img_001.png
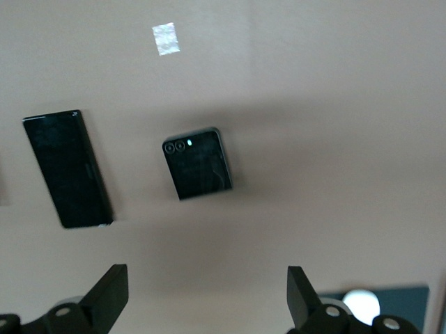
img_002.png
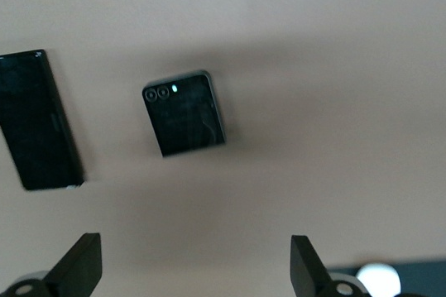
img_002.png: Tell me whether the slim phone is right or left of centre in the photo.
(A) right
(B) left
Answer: (B)
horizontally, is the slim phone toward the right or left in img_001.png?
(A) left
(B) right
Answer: (A)
